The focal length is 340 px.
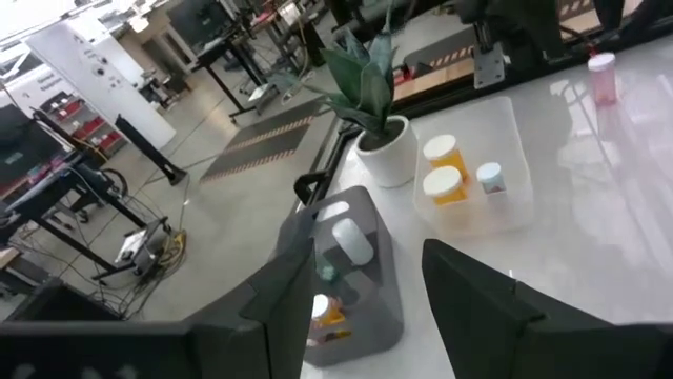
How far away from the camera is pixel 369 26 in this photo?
82.6 cm

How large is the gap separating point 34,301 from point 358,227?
2489 mm

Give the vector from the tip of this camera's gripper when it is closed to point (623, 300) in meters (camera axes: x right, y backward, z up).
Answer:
(0.227, -0.173, -0.071)

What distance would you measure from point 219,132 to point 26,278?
283.4 centimetres

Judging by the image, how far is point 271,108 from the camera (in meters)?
4.365

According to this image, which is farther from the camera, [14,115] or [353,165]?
[14,115]

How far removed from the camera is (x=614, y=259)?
30.7 centimetres

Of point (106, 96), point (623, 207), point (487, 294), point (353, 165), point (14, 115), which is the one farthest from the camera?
point (106, 96)

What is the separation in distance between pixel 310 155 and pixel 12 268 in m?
2.317

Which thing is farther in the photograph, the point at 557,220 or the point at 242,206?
the point at 242,206

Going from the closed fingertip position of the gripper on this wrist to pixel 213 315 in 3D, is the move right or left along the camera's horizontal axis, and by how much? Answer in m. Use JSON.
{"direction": "left", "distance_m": 0.032}

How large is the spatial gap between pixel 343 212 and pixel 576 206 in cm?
27.2

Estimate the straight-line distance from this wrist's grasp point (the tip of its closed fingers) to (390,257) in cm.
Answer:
32.9

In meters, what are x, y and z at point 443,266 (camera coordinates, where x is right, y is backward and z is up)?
(0.027, -0.089, -0.019)

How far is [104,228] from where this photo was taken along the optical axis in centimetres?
397.3

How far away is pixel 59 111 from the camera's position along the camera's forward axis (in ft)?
13.454

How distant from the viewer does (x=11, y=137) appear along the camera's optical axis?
2413 millimetres

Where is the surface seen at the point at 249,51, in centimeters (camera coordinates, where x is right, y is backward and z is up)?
(-109.9, -415.2, 173.2)

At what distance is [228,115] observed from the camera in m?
5.043

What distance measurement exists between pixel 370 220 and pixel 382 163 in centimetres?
11.4

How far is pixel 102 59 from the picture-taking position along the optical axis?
4397mm

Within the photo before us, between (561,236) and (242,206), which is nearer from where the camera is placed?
(561,236)

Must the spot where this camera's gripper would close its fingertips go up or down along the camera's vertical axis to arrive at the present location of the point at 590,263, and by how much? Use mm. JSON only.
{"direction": "down", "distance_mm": 47}

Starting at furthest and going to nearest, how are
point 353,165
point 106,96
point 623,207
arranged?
point 106,96 → point 353,165 → point 623,207

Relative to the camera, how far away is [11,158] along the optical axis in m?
2.395

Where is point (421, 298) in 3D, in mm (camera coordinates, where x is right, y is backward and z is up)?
(92, -385, -120)

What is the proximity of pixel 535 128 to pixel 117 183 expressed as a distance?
3.557 m
